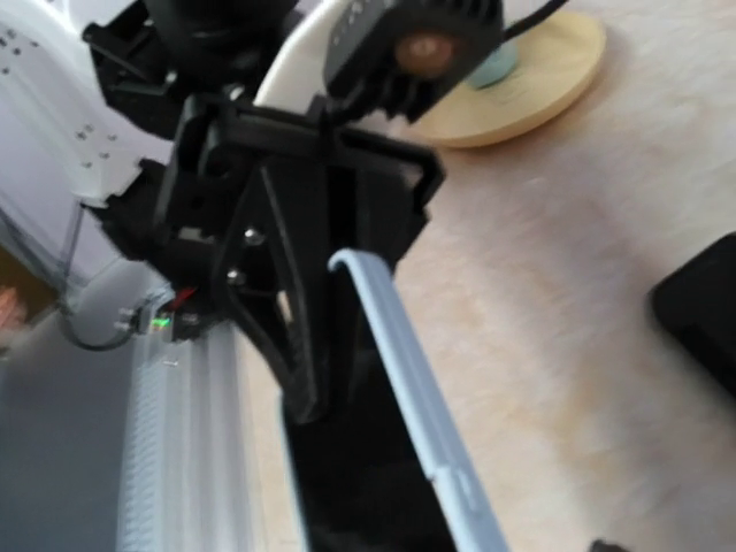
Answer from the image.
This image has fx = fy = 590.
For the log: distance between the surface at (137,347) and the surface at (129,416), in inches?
That's roughly 4.1 in.
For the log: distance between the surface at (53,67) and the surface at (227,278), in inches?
That's roughly 14.1 in.
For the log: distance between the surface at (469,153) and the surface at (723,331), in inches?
That's roughly 11.6 in.
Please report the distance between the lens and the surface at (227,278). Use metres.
Roughly 0.208 m from the viewpoint.
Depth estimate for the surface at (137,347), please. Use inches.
The camera is 24.5 in from the surface at (137,347).
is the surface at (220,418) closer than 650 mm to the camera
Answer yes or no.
Yes.
